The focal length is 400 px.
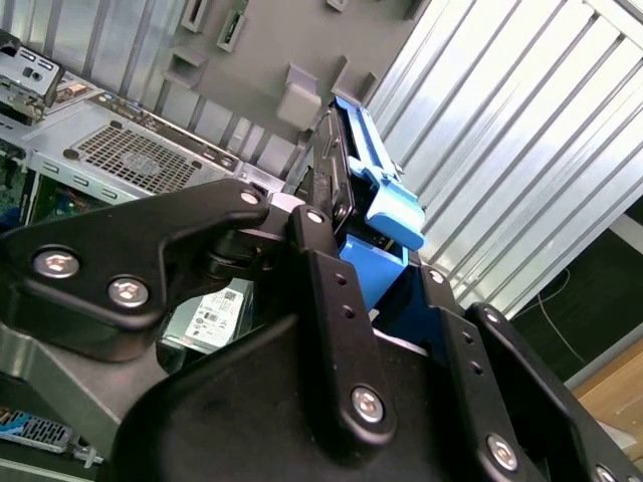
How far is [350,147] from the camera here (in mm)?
187

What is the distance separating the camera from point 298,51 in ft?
1.343

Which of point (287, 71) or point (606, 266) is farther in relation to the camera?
point (606, 266)

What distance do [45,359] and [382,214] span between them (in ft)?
0.313

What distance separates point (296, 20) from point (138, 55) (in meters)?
0.171

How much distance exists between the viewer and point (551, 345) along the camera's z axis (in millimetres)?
1442

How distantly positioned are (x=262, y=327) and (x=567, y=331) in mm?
1998

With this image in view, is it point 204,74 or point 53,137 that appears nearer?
point 53,137

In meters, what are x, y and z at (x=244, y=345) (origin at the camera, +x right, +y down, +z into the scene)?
(-0.014, 0.019, 0.072)

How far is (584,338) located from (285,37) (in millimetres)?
1910

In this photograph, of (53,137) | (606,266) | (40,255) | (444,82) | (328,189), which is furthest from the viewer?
(606,266)

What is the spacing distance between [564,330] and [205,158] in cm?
181.7

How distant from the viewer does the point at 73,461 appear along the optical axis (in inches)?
19.60

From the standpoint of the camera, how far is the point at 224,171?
42.2 centimetres

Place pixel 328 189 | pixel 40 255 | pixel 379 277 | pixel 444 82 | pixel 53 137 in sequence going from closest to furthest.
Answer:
pixel 40 255, pixel 379 277, pixel 328 189, pixel 53 137, pixel 444 82

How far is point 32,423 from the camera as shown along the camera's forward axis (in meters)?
0.495

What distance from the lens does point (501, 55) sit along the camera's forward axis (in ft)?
1.387

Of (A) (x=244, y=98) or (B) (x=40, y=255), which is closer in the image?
(B) (x=40, y=255)

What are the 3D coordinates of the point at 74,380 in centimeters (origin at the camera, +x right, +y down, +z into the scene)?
(-3.8, 2.2, 6.1)

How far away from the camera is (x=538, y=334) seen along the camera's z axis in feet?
4.907

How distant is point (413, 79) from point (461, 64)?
5.3cm

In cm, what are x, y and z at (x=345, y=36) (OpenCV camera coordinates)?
(2.5, -20.6, 40.3)

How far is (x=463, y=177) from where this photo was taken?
492 millimetres
